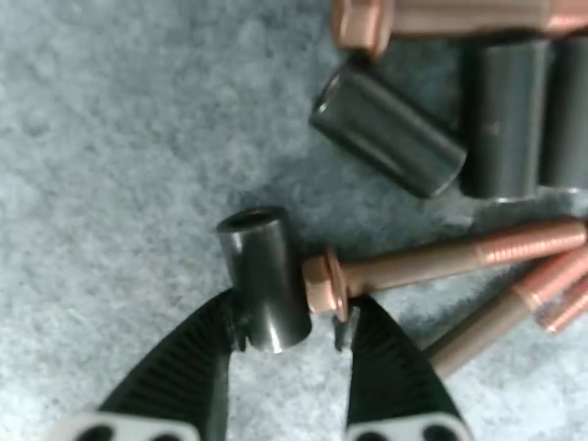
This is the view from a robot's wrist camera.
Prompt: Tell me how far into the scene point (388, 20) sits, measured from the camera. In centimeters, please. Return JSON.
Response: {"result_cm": 8.6}

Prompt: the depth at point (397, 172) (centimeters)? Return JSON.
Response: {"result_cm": 9.6}

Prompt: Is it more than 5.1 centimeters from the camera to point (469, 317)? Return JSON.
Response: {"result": true}

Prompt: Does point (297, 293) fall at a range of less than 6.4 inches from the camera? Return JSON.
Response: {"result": true}

